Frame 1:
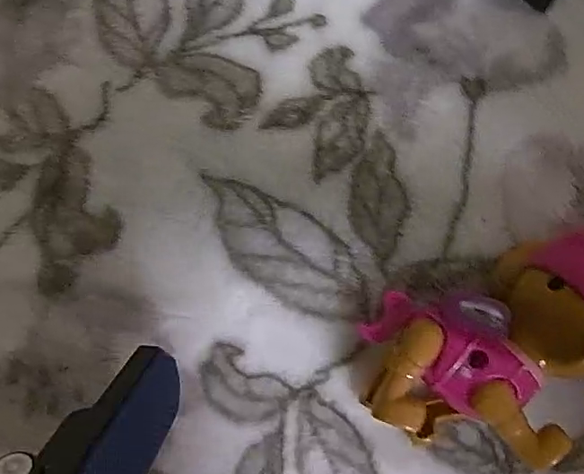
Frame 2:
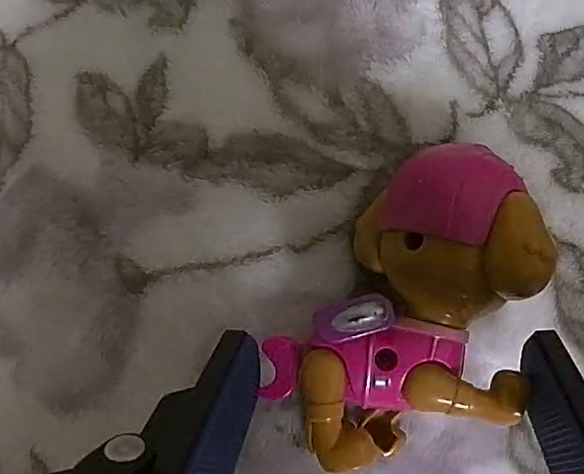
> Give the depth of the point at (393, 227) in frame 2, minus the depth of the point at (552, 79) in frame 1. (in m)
-0.045 m
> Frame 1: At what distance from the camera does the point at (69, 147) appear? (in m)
0.158 m
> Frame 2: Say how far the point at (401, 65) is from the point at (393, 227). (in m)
0.056 m
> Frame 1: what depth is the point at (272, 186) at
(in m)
0.156 m
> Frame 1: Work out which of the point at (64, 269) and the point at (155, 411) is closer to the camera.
the point at (155, 411)
